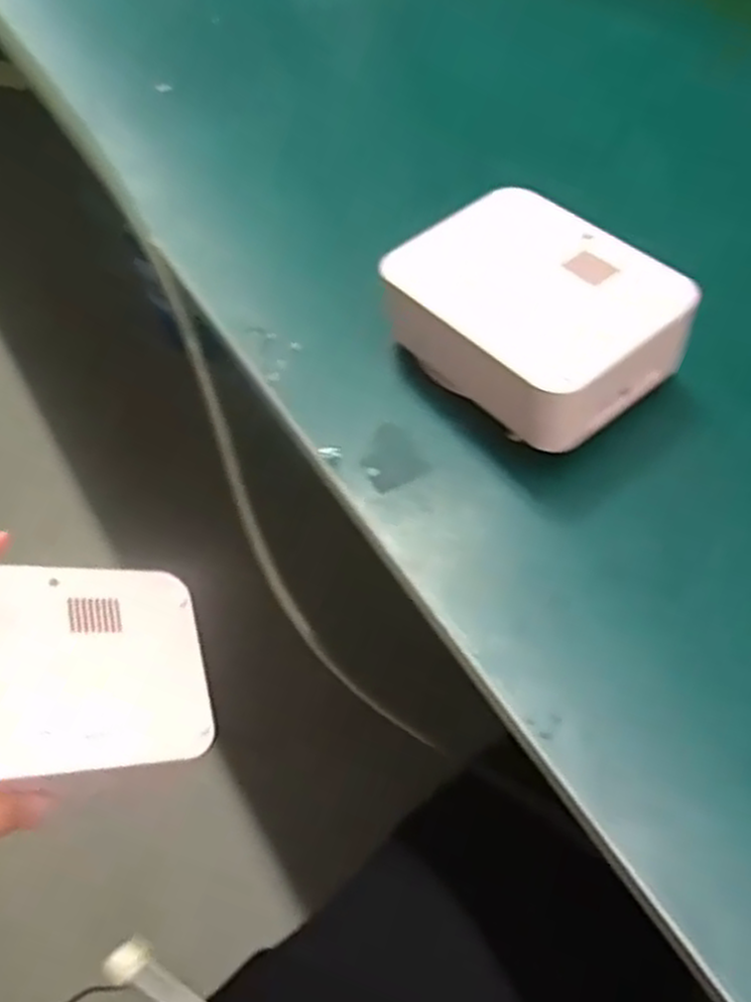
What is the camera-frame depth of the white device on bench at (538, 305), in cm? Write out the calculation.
Edges: (394, 248), (652, 390)
Actual size across the view ≈ 14.5 cm
Apparent size = sqrt((652 - 394)^2 + (390 - 248)^2) = 294 px
Focal length ≈ 810 px
Depth = focal length * actual size / apparent size = 810 * 14.5 / 294 = 39.9 cm
